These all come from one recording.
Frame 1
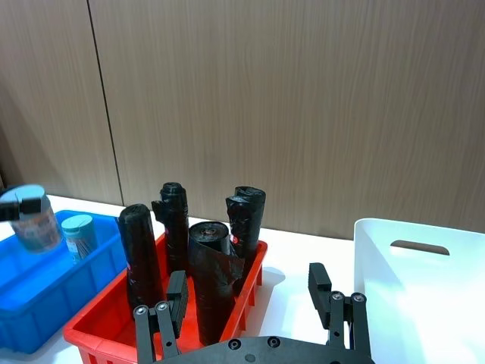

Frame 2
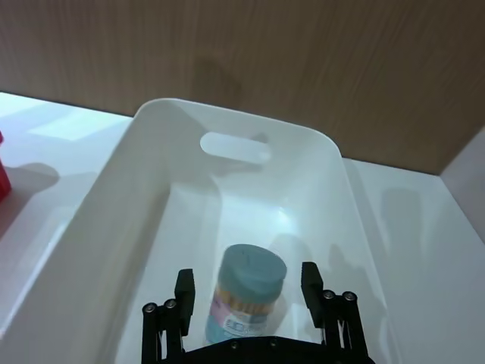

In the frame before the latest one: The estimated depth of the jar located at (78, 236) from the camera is 50 cm.
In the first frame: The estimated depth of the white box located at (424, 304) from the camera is 44 cm.
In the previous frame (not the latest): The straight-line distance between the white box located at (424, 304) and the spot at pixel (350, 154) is 27 cm.
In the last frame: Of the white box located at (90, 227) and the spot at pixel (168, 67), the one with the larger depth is the spot at pixel (168, 67).
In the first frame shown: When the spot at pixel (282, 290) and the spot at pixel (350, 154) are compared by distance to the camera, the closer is the spot at pixel (282, 290).
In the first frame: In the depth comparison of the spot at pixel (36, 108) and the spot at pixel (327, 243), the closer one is the spot at pixel (327, 243).
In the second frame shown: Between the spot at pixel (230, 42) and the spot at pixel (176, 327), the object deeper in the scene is the spot at pixel (230, 42).
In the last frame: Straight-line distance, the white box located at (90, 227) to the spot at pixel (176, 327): 11 cm.
